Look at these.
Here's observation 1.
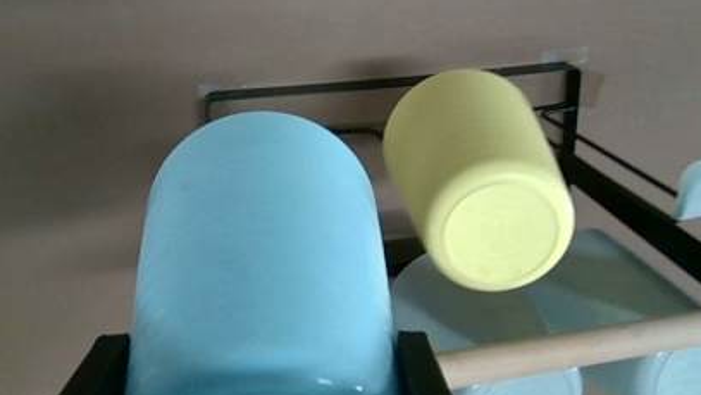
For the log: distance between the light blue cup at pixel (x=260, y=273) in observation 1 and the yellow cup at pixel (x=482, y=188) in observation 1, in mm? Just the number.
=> 135
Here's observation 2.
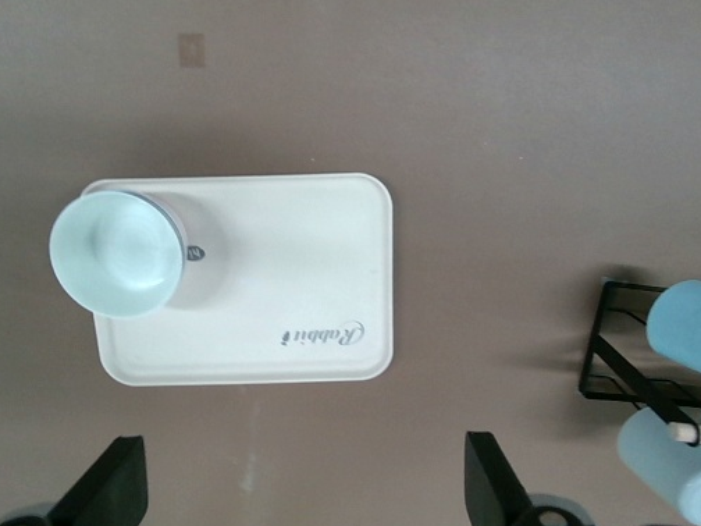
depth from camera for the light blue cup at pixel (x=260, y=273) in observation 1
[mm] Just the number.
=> 138
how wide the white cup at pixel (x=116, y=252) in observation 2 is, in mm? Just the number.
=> 123
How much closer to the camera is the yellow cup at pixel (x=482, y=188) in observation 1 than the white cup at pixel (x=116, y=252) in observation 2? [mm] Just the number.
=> 273
